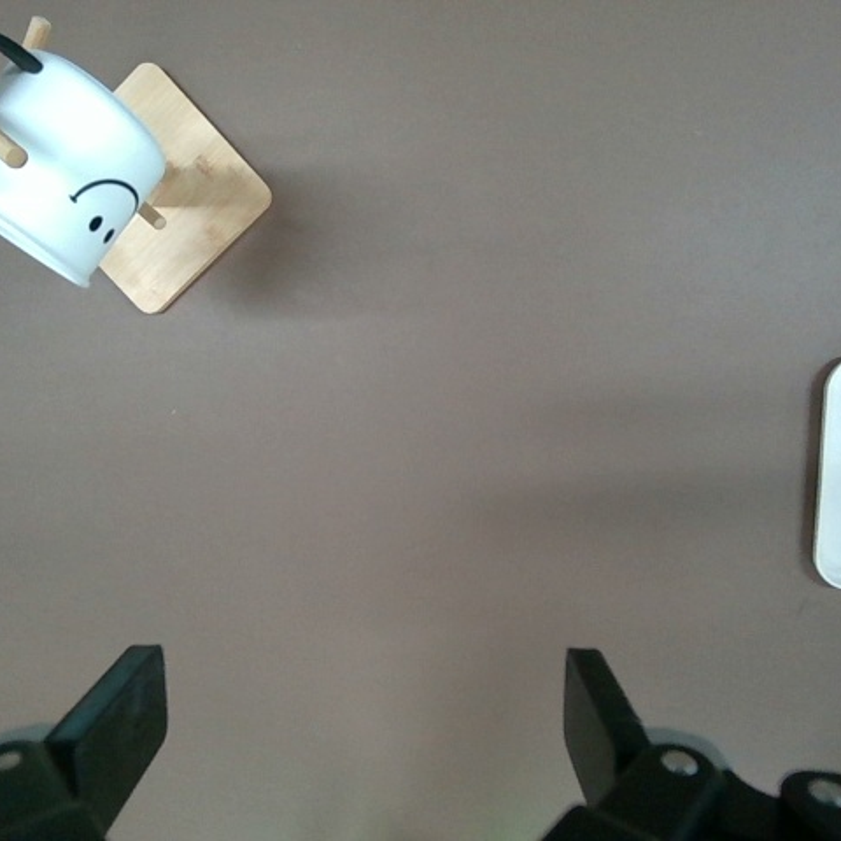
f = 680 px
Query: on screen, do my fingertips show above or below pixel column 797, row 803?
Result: above
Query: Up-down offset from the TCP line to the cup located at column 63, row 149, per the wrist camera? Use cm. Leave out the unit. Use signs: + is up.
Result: +18.3
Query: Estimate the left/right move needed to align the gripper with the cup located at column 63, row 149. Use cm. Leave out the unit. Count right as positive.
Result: -15.9
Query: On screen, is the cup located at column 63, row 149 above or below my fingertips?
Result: above
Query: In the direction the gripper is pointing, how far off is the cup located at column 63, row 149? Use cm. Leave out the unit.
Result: 18.2
